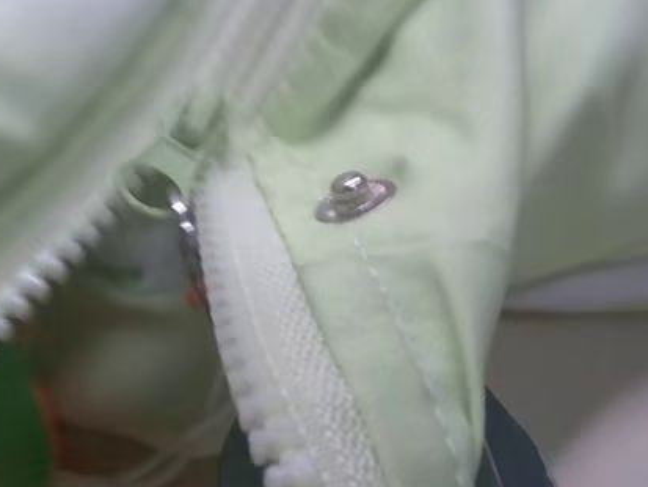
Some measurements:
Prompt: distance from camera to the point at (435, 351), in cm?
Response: 7.0 cm.

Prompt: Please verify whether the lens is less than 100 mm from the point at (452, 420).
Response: Yes.

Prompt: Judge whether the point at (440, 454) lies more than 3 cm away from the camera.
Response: Yes.

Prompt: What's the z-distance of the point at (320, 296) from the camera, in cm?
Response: 7.4 cm.

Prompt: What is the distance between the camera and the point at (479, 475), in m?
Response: 0.065 m.

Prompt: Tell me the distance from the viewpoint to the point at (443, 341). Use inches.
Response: 2.8 in.

